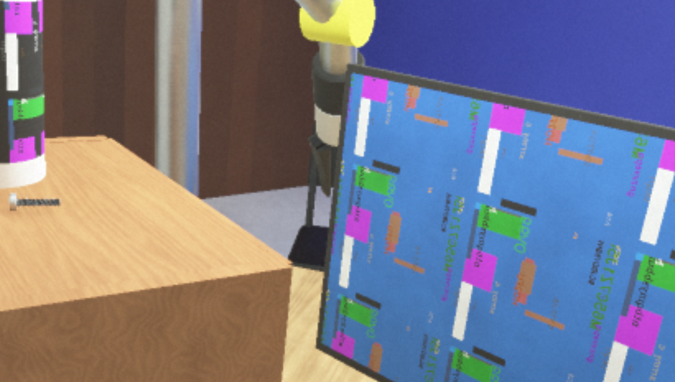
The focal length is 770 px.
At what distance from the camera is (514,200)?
740mm

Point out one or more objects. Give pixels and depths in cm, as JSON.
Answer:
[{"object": "monitor", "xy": [646, 340], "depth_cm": 67.5}]

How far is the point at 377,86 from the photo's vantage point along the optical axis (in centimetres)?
82.8

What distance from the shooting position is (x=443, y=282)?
2.646 ft

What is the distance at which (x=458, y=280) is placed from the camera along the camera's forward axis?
794mm

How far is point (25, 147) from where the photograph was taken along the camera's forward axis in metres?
0.452

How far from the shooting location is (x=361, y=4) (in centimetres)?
89.5
